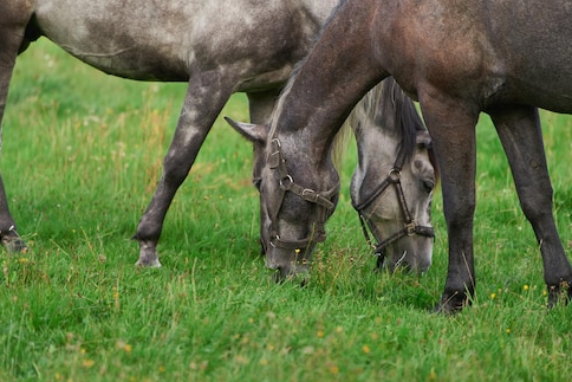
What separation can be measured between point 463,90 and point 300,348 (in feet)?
6.96

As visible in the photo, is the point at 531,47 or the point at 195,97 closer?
the point at 531,47

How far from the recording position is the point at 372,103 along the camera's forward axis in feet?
37.8

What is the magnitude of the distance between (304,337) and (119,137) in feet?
35.0

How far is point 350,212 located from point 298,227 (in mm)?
4168

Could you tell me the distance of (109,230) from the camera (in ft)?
44.5

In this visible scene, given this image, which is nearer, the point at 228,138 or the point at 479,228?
the point at 479,228

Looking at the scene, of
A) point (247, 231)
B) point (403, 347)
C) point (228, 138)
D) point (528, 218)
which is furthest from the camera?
point (228, 138)

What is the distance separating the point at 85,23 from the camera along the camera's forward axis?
40.2ft

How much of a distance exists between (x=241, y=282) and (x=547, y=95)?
94.5 inches

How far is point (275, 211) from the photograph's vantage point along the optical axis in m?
11.0

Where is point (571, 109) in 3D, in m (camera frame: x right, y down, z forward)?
(1.45, -0.41, 9.40)

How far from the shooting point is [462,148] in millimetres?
9746

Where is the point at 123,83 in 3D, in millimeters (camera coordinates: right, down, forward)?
(-2120, -1403, 24256)

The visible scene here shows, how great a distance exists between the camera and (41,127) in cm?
1884

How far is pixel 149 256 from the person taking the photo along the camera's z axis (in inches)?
473

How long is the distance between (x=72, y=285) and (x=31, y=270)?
2.24 feet

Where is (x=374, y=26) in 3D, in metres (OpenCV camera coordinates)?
(0.47, -0.88, 9.97)

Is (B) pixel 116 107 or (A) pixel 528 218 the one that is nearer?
(A) pixel 528 218

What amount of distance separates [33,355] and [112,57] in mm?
4646

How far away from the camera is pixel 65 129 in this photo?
60.4ft

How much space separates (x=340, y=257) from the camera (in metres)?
11.4

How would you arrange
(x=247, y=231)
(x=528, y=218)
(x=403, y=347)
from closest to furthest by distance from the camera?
(x=403, y=347), (x=528, y=218), (x=247, y=231)
